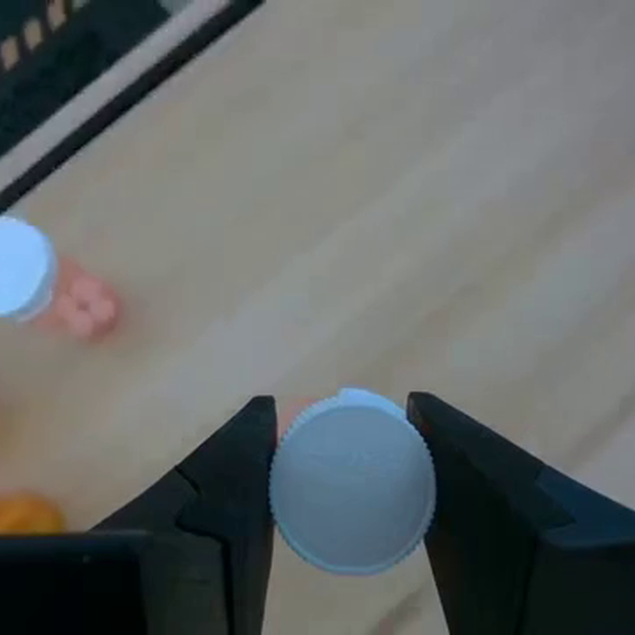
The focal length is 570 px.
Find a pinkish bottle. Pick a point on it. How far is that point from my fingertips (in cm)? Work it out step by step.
Where the fingertips would meet: pixel (338, 423), depth ≈ 11.0 cm
Pinkish bottle: pixel (20, 283), depth ≈ 14.3 cm
Forward = object depth - fingertip depth = 14.3 - 11.0 = 3.3 cm
Right of the fingertips ≈ -7.7 cm
Down from the fingertips ≈ -2.9 cm
Total distance = √(forward² + right² + down²) = √(3.3² + (-7.7)² + (-2.9)²) = 8.9 cm
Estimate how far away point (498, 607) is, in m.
0.068
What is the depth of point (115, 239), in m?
0.206
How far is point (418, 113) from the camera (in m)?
0.207
